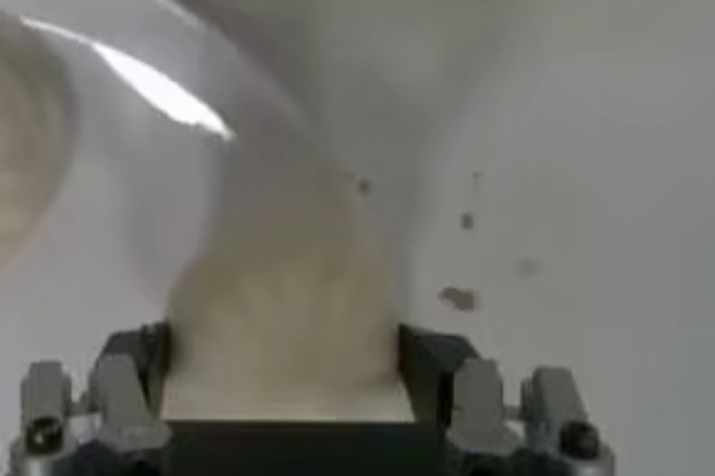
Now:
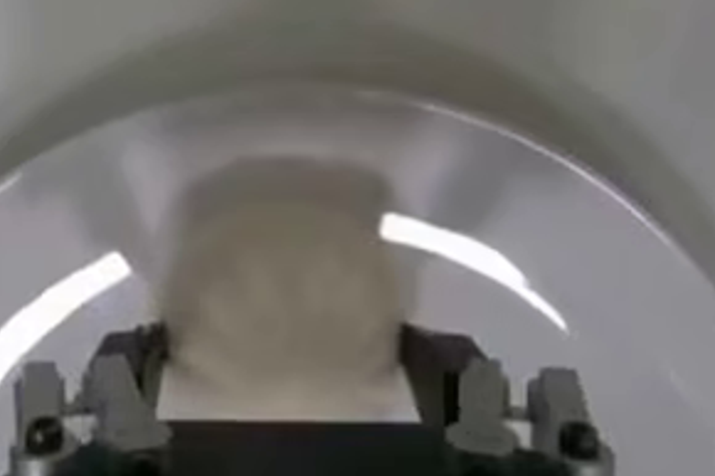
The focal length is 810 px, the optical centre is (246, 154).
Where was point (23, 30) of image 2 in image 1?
out of view
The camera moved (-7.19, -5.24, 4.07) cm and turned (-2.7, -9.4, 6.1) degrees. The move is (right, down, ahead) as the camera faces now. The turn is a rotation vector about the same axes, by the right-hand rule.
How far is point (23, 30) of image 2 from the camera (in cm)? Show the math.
Match in image 1: out of view, so can't triangulate
Depth ≈ 24.8 cm
